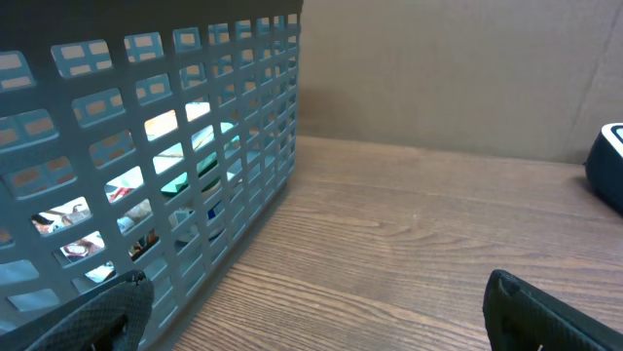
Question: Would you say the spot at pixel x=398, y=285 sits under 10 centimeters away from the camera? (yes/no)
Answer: no

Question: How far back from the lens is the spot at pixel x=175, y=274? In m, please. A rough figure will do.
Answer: 0.25 meters

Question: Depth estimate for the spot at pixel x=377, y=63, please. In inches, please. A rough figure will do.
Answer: 23 inches

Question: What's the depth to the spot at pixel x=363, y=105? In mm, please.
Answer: 622 millimeters

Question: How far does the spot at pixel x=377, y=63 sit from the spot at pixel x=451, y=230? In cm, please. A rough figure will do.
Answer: 34 centimeters

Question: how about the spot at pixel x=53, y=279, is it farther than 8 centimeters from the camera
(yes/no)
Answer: yes

